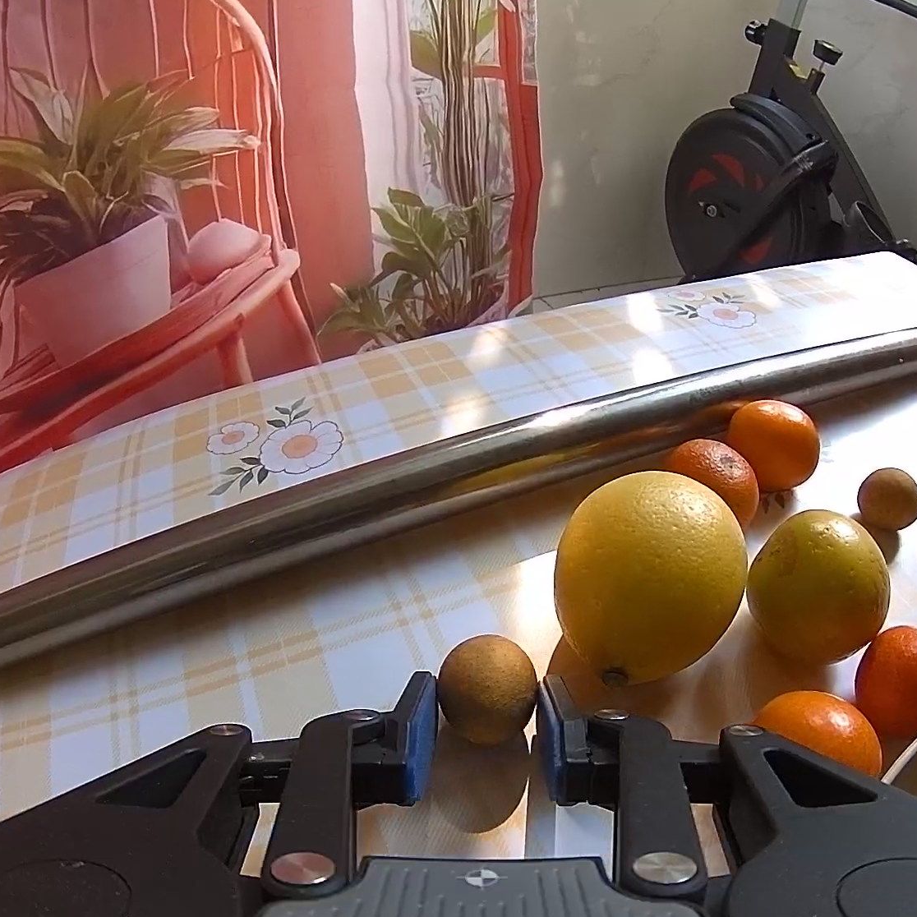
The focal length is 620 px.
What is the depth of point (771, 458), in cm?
21.8
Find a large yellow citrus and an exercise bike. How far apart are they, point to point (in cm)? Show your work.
Large yellow citrus: at (652, 551), depth ≈ 15.0 cm
Exercise bike: at (766, 184), depth ≈ 93.4 cm
Gap in the image plane ≈ 84.7 cm
Depth gap = 93.4 - 15.0 = 78.4 cm
Straight-line distance = sqrt(gap in the image plane^2 + depth gap^2) = sqrt(84.7^2 + 78.4^2) = 115.4 cm
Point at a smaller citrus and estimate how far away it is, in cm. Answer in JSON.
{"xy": [821, 722], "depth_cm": 13.2}
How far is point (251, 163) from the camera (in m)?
0.450
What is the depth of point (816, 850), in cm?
5.8
